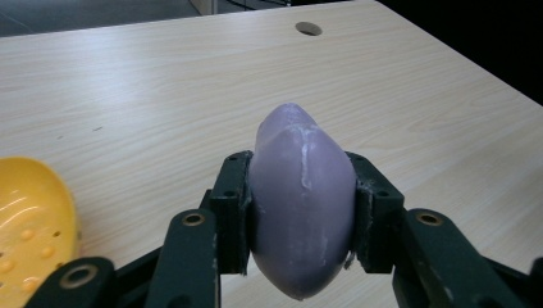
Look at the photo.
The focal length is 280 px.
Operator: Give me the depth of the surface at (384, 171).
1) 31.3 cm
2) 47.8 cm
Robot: 1)
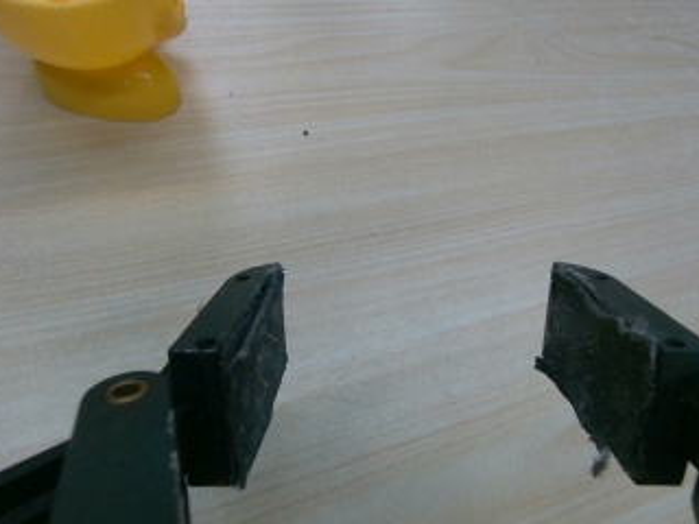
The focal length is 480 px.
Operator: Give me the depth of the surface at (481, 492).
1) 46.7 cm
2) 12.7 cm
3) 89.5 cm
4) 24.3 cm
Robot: 2)
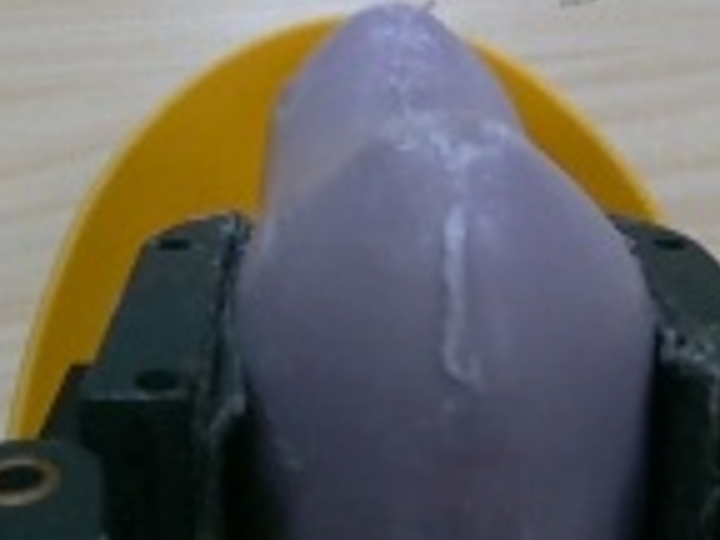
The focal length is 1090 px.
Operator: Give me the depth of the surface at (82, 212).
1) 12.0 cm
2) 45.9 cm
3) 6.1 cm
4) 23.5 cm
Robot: 1)
